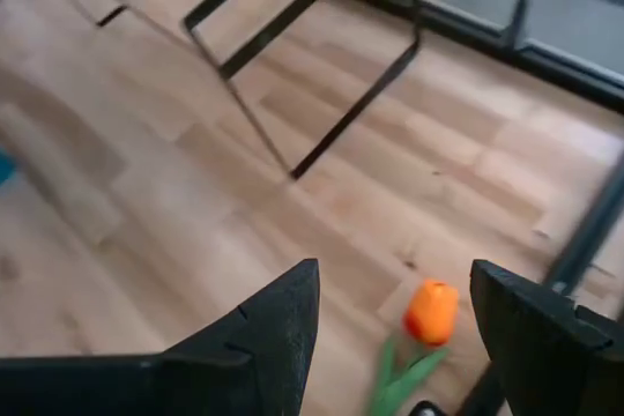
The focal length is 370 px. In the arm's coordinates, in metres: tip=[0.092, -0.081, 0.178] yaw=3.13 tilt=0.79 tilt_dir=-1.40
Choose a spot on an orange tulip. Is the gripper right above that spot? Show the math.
Orange tulip: pixel (431, 311)
Spot straight below the gripper: (424, 331)
Offset right in the picture ~ 0.006 m
Offset up in the picture ~ 0.013 m
Picture right, in the arm's axes = (cos(yaw), sin(yaw)) = (cos(3.13), sin(3.13)) = (-1.000, 0.012)
Picture up, in the arm's axes = (-sin(yaw), cos(yaw)) = (-0.012, -1.000)
Move = offset right * picture right + offset up * picture up = 0.006 * (-1.000, 0.012) + 0.013 * (-0.012, -1.000) = (-0.006, -0.013) m
Target = tip + move = (0.092, -0.081) + (-0.006, -0.013) = (0.086, -0.094) m
Distance to move = sqrt((-0.006)**2 + (-0.013)**2) = 0.014 m
Lined up (within 0.02 m)? 0.014 < 0.02, so yes
